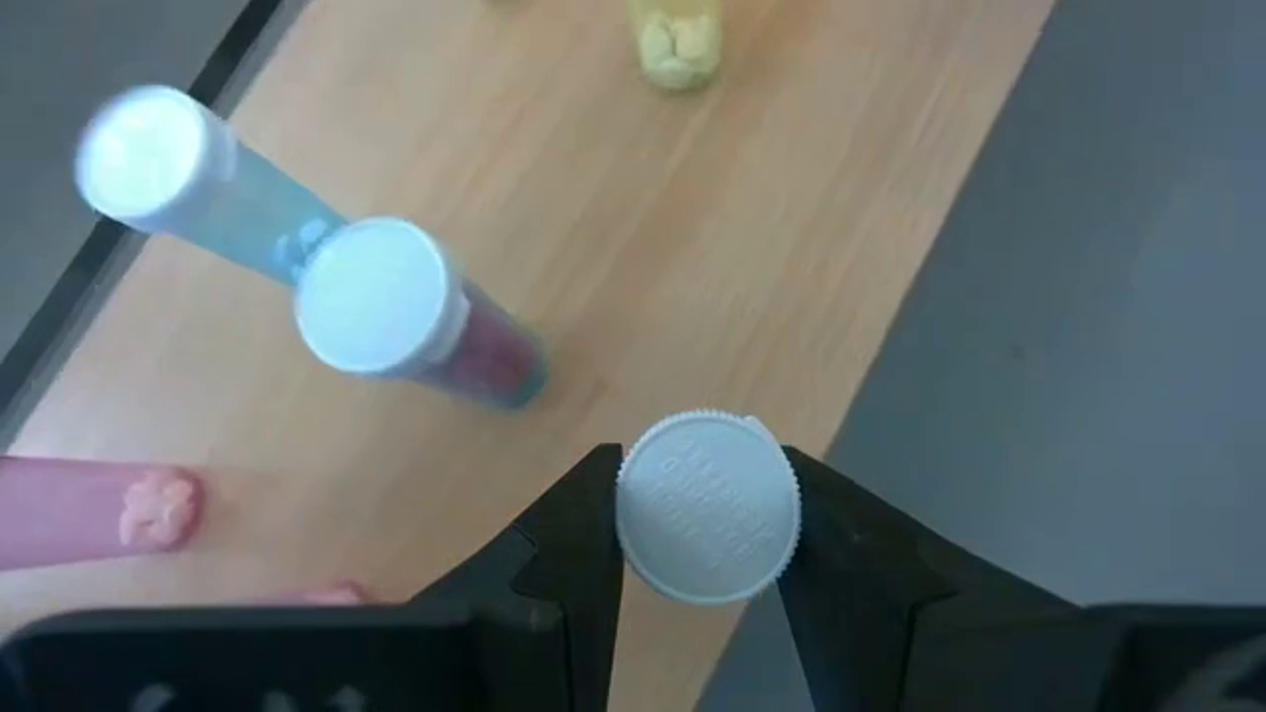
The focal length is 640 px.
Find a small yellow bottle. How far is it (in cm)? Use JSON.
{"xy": [673, 46], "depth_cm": 16.1}
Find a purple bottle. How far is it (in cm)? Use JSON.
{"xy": [406, 319], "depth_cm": 10.1}
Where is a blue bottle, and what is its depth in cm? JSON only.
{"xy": [208, 182], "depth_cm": 11.6}
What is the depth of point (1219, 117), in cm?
19.3
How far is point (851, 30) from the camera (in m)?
0.17
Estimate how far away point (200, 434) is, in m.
0.17
